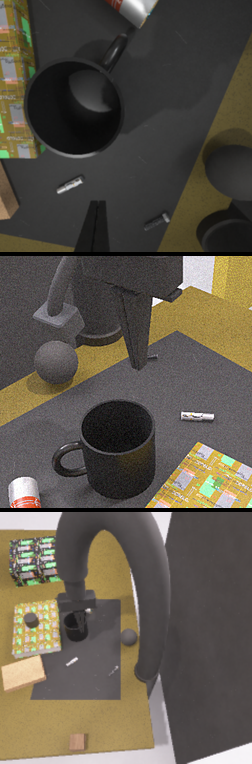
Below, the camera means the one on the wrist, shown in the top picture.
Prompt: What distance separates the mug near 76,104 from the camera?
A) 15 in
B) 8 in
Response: B

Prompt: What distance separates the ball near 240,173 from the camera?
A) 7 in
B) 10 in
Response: A

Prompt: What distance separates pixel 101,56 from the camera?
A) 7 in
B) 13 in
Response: A

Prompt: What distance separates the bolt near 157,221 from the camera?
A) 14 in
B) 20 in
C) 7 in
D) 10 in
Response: D

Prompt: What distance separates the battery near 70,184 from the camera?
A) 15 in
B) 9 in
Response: B

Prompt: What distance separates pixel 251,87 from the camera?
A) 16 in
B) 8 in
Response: B

